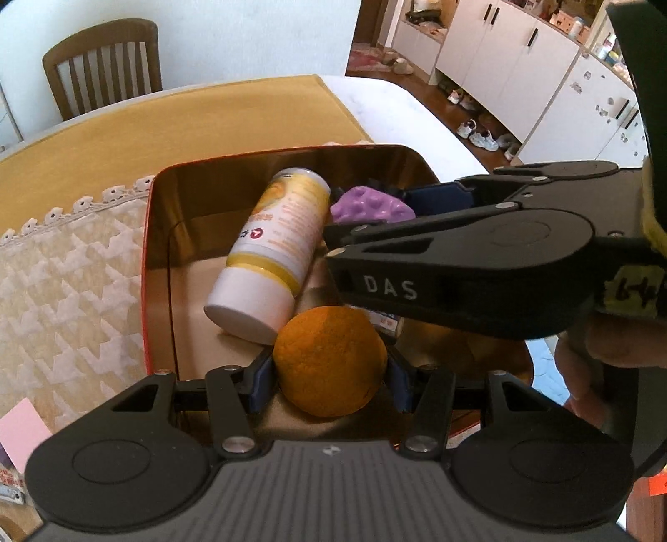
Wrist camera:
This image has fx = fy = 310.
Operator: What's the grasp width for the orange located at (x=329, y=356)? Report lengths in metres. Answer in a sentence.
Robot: The orange located at (x=329, y=356) is approximately 0.05m in width.
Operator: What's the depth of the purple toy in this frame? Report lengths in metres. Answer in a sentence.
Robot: In this image, the depth of the purple toy is roughly 0.17m.
